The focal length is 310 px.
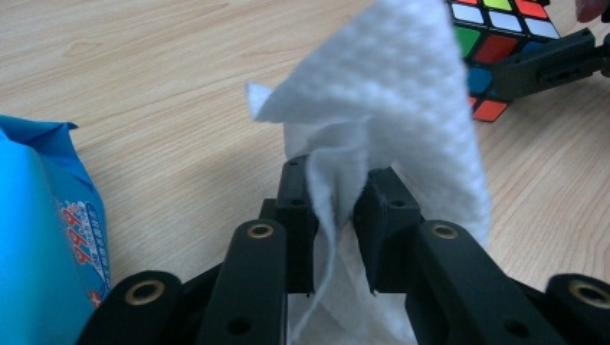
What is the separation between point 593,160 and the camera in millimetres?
185

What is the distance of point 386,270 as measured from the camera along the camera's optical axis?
76mm

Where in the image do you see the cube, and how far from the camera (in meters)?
(504,43), 0.149 meters

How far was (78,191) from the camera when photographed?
0.384ft

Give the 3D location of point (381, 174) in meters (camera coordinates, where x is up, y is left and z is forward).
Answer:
(0.000, -0.021, 0.084)

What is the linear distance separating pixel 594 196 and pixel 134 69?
10.64 inches

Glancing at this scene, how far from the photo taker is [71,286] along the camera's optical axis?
8.3 centimetres

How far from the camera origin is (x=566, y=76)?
5.83 inches

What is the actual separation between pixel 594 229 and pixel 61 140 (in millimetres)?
249

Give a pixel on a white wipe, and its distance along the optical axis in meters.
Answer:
(389, 92), 0.068 meters

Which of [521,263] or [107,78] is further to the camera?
[107,78]

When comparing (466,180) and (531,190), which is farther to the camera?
(531,190)

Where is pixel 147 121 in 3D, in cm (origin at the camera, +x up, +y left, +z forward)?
(2.7, 8.3, 16.3)

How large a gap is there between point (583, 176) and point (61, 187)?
25.4 cm

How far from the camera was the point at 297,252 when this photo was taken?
77 millimetres

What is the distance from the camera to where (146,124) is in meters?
0.16

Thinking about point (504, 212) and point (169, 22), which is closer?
point (504, 212)

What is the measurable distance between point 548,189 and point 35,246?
8.68 inches

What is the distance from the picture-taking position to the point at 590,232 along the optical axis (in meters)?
0.16
